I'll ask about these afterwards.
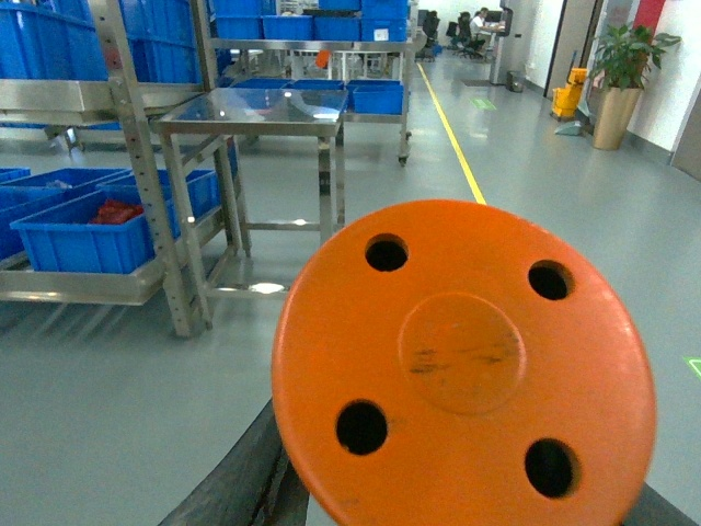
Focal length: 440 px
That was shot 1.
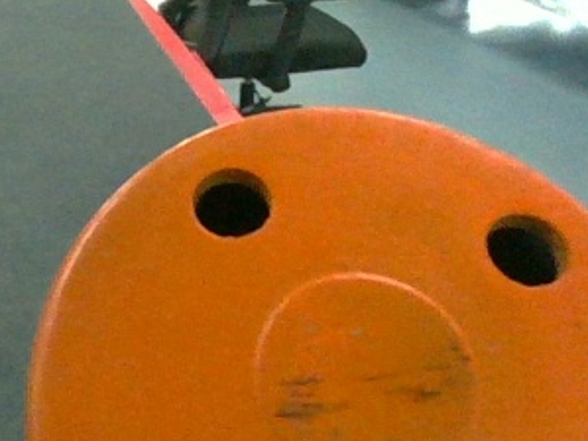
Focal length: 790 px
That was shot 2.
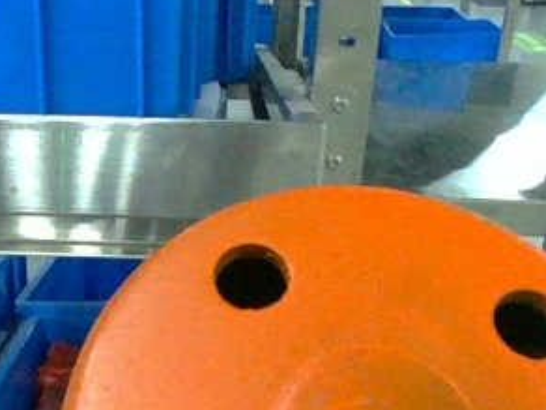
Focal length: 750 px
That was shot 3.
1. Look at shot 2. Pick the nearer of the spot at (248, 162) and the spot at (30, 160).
the spot at (248, 162)
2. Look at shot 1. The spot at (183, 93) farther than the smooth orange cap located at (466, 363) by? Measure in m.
roughly 1.49 meters
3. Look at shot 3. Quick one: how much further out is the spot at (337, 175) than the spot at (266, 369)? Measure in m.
roughly 0.59 meters
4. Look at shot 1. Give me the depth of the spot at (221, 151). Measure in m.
roughly 1.88 meters
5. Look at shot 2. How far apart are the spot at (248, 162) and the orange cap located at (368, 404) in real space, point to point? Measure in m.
roughly 0.03 meters
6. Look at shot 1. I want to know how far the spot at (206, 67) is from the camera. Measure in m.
roughly 1.72 meters
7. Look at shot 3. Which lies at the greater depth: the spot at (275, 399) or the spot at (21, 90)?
the spot at (21, 90)
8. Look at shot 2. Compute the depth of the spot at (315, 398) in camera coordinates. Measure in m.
roughly 0.08 meters
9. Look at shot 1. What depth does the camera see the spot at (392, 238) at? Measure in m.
roughly 0.09 meters
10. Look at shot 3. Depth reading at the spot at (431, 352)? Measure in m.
roughly 0.08 meters
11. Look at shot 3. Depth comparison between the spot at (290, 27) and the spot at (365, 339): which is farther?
the spot at (290, 27)
